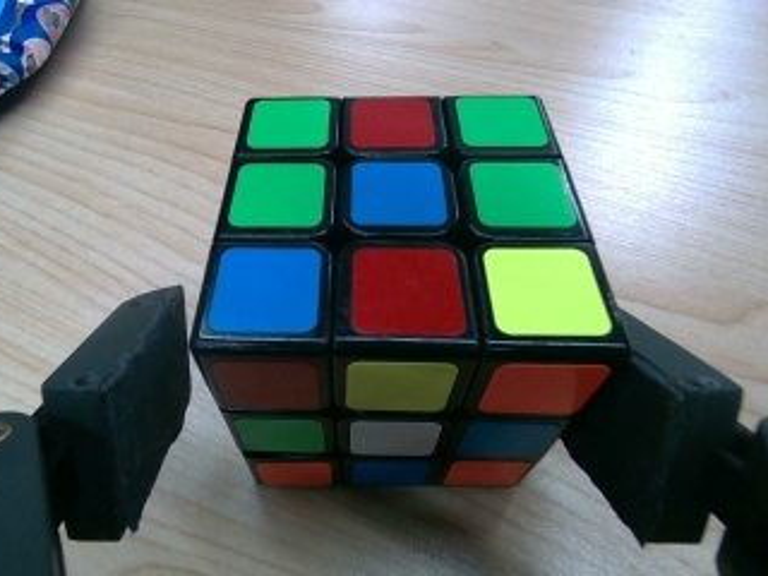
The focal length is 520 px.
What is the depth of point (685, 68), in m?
0.200
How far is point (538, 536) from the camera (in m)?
0.103
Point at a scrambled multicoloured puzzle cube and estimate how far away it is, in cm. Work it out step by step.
Location: (409, 342)
Edges: (202, 293), (607, 288)
Apparent size = sqrt((607 - 202)^2 + (293 - 288)^2) = 405 px
Real size: about 5.1 cm
Distance = focal length * real size / apparent size = 520 * 5.1 / 405 = 6.5 cm
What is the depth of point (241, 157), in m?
0.081
